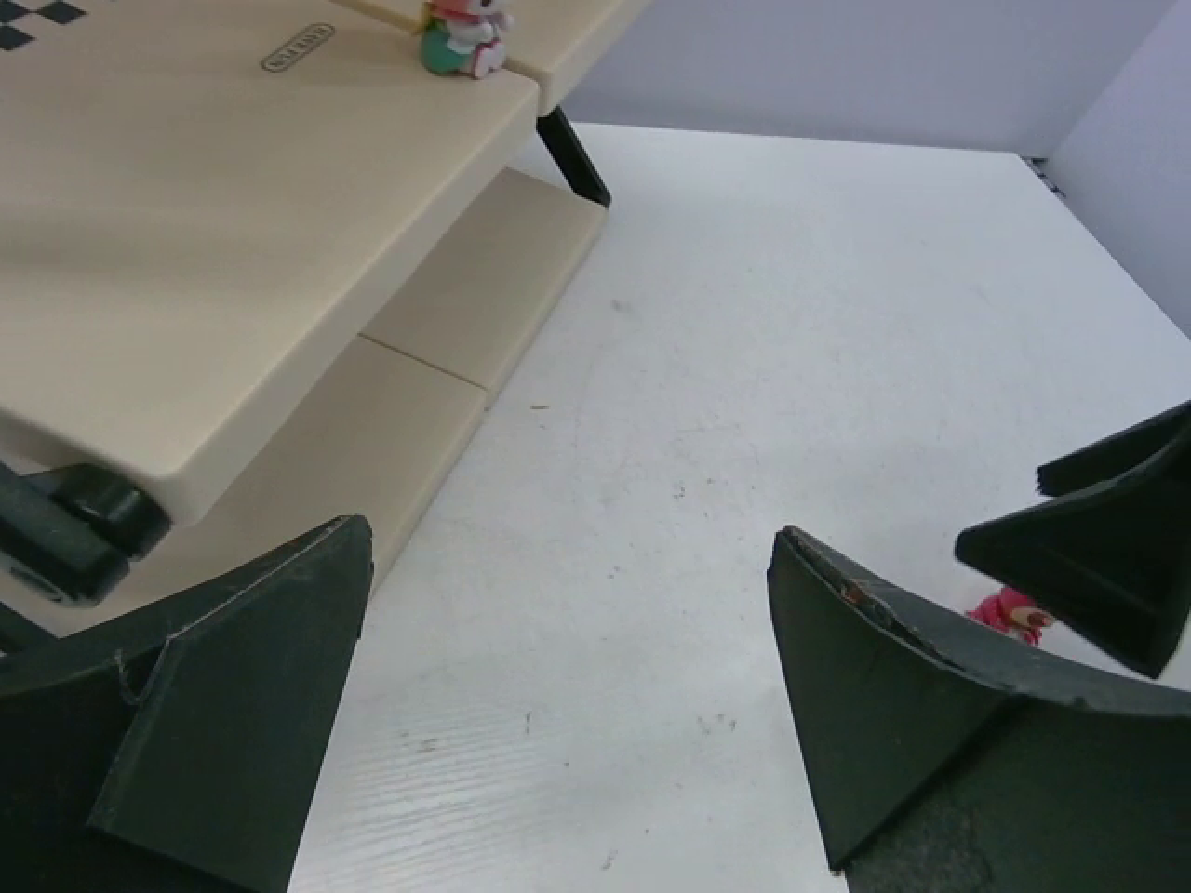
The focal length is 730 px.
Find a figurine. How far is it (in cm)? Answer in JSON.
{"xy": [460, 32], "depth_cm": 27.9}
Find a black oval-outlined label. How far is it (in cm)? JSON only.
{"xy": [317, 36], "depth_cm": 29.2}
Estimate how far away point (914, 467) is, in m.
0.55
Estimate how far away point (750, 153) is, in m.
0.76
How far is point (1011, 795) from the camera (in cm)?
6.3
